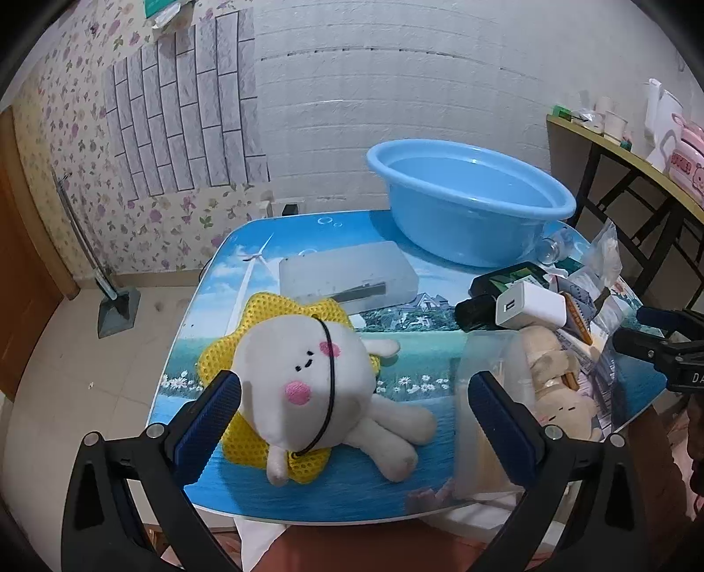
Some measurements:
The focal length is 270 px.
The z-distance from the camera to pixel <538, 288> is 6.2 inches.
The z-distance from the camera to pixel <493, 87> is 20.8 inches.
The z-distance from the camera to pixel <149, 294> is 41.2 inches.
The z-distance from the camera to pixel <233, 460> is 4.4 inches.
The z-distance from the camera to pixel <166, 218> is 33.2 inches.
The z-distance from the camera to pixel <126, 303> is 36.1 inches.
